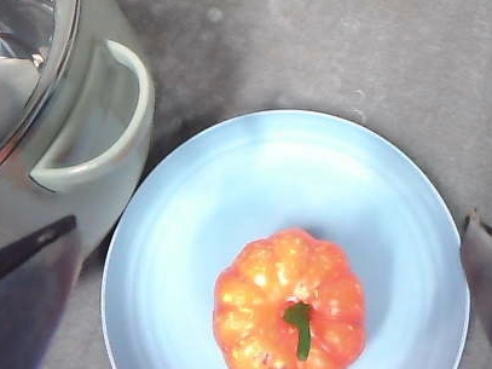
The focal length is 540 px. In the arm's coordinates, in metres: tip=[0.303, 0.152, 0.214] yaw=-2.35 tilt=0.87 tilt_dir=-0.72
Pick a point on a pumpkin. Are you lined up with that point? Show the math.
Pumpkin: pixel (289, 303)
Going straight down, the gripper lands at: (288, 321)
Gap right in the picture ~ 0.000 m
Gap up in the picture ~ 0.008 m
Picture right, in the arm's axes = (cos(yaw), sin(yaw)) = (cos(-2.35), sin(-2.35)) = (-0.703, -0.711)
Picture up, in the arm's axes = (-sin(yaw), cos(yaw)) = (0.711, -0.703)
Move = gap right * picture right + gap up * picture up = 0.000 * (-0.703, -0.711) + 0.008 * (0.711, -0.703) = (0.006, -0.006) m
New position = tip + move = (0.303, 0.152) + (0.006, -0.006) = (0.309, 0.146) m
Distance to move = sqrt(0.006**2 + (-0.006)**2) = 0.008 m
Lined up (within 0.02 m)? 0.008 < 0.02, so yes
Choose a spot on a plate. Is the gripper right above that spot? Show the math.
Plate: pixel (276, 162)
Going straight down, the gripper lands at: (288, 321)
Gap right in the picture ~ -0.009 m
Gap up in the picture ~ 0.104 m
Picture right, in the arm's axes = (cos(yaw), sin(yaw)) = (cos(-2.35), sin(-2.35)) = (-0.703, -0.711)
Picture up, in the arm's axes = (-sin(yaw), cos(yaw)) = (0.711, -0.703)
Move = gap right * picture right + gap up * picture up = -0.009 * (-0.703, -0.711) + 0.104 * (0.711, -0.703) = (0.080, -0.067) m
New position = tip + move = (0.303, 0.152) + (0.080, -0.067) = (0.383, 0.085) m
Distance to move = sqrt(0.080**2 + (-0.067)**2) = 0.104 m
Lined up (within 0.02 m)? 0.104 >= 0.02, so no
